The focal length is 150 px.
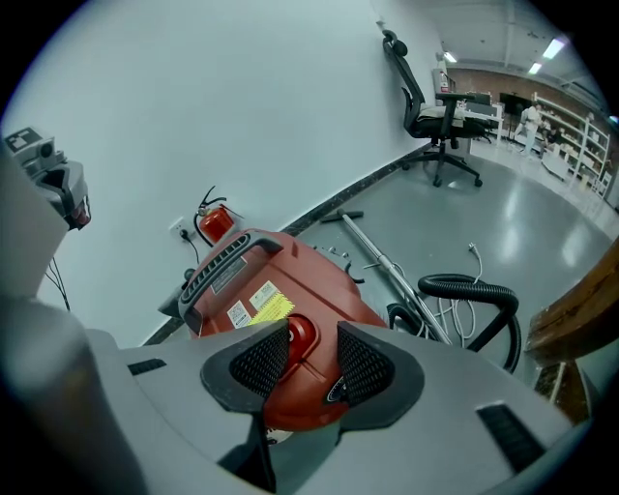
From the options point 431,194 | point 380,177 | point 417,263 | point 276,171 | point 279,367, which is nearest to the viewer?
point 279,367

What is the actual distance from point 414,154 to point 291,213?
57.67 inches

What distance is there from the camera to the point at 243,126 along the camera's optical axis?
473 mm

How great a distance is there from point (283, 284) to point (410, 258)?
624 mm

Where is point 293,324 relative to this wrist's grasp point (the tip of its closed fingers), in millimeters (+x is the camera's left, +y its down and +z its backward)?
(7, 13, -15)

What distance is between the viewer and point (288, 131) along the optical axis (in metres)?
0.579

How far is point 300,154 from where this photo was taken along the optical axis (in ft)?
2.196

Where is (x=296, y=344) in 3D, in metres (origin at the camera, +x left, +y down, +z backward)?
(0.012, 0.082, -0.113)

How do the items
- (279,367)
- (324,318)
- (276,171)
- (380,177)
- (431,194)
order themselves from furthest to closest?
1. (380,177)
2. (431,194)
3. (276,171)
4. (324,318)
5. (279,367)

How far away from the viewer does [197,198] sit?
1.716 ft

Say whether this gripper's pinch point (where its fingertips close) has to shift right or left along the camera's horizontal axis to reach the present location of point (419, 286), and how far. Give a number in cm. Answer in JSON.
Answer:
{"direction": "right", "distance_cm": 33.4}

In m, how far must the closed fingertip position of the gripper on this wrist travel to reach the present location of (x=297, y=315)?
0.023

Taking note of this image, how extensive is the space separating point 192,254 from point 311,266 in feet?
2.406

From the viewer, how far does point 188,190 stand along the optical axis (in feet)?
1.591

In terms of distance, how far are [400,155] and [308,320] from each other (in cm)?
158.2

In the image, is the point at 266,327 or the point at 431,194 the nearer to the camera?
the point at 266,327

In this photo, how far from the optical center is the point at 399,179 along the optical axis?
1012 mm

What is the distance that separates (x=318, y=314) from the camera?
12.8 cm

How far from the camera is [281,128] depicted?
556 mm

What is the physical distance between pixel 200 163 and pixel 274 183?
1.128ft

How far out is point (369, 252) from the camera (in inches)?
25.93

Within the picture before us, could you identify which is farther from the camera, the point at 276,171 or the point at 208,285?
the point at 276,171

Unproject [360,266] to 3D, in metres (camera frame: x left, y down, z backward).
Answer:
(-0.225, 0.074, -0.635)

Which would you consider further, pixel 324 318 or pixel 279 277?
pixel 279 277

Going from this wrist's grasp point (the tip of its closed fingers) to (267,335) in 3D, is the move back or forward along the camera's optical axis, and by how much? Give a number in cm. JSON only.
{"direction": "back", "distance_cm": 2.1}

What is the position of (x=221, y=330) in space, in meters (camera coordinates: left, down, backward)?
(0.097, 0.088, -0.134)

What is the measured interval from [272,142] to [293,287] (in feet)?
2.294
